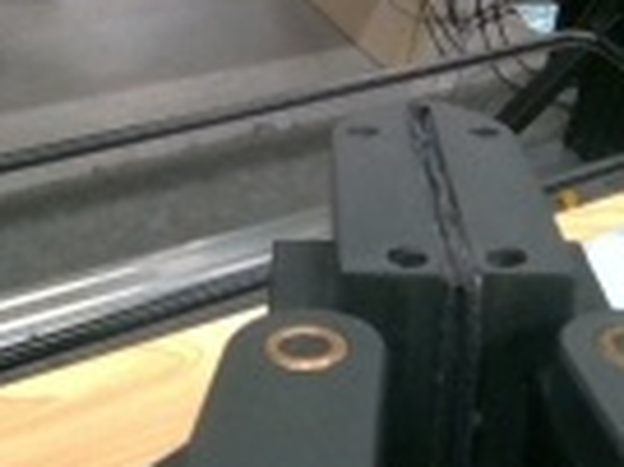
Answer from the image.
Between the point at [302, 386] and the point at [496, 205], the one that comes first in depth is the point at [302, 386].
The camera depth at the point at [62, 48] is 1867 millimeters.
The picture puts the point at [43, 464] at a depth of 485 millimeters.
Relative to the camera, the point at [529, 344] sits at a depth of 83 millimeters.
